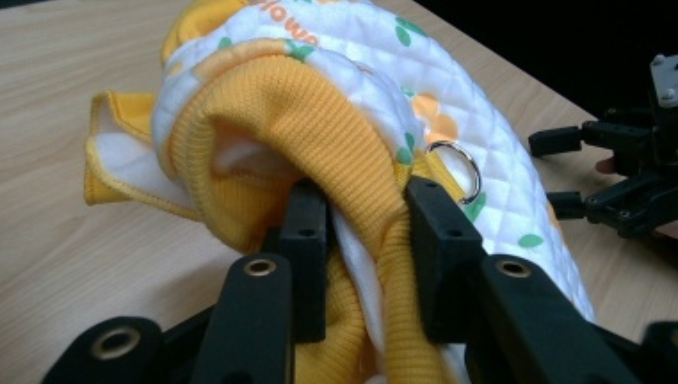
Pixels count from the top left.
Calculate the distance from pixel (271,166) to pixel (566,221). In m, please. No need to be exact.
Approx. 0.31 meters.
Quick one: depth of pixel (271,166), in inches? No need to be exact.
Approx. 4 inches.
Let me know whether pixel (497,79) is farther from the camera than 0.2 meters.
Yes.
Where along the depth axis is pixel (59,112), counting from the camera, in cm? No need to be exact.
Approx. 27 centimeters.
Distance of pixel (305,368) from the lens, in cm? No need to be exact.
Approx. 8 centimeters.
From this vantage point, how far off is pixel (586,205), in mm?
Approx. 282 millimeters.
